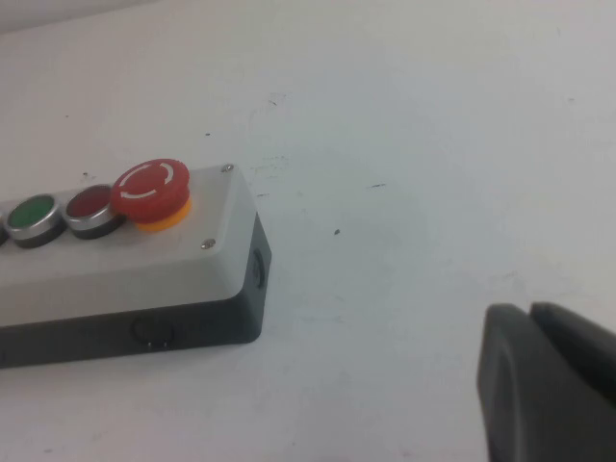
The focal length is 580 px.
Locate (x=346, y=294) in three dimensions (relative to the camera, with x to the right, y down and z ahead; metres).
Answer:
(0.024, 0.030, 0.309)

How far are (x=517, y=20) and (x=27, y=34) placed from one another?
0.619 metres

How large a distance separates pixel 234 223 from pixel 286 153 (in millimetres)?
154

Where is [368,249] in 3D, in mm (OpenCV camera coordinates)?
(38, 7, 329)

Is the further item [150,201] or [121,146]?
[121,146]

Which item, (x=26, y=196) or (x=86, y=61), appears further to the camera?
(x=86, y=61)

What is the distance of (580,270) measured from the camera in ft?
0.929

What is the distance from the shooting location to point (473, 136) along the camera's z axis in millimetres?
381

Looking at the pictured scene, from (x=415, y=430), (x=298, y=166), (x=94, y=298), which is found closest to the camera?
(x=415, y=430)

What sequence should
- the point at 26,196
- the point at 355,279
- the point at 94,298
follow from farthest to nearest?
the point at 26,196 > the point at 355,279 > the point at 94,298

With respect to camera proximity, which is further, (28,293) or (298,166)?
(298,166)

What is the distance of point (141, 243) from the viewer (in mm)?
274

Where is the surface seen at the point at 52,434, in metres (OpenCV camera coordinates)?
(-0.122, 0.097, 0.289)

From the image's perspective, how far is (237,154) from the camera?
0.435 metres

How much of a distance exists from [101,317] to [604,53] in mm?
378

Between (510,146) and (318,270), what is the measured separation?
14.8cm

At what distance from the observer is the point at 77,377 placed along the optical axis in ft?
1.027

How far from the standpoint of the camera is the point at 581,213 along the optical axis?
310mm

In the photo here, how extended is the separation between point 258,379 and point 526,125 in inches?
9.30

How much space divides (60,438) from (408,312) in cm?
18.2

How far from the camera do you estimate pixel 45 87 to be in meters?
0.623

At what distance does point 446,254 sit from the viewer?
312 millimetres

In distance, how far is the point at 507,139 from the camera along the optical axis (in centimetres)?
37.0
